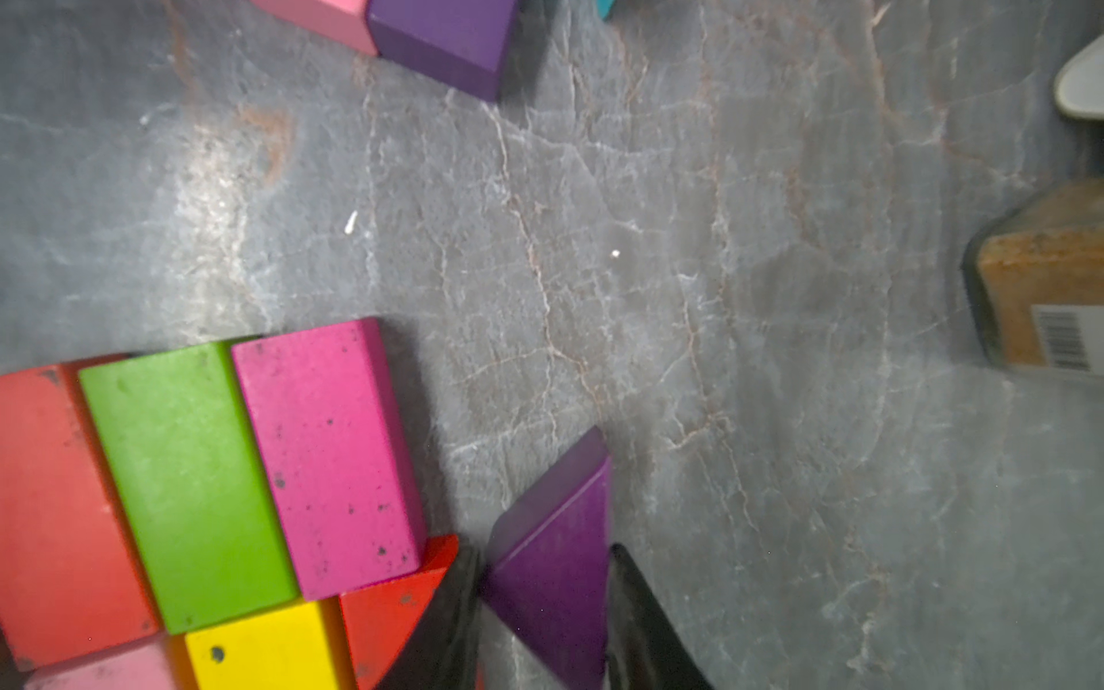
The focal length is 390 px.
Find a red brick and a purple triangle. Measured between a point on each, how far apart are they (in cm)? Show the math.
Red brick: pixel (394, 604), depth: about 10.0 cm
Purple triangle: pixel (555, 574), depth: about 8.5 cm
Gap in the image plane: about 4.4 cm
Depth gap = 10.0 - 8.5 = 1.5 cm
Distance = sqrt(gap in the image plane^2 + depth gap^2) = sqrt(4.4^2 + 1.5^2) = 4.6 cm
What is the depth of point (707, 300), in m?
0.118
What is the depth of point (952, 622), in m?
0.149
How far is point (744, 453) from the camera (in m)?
0.126
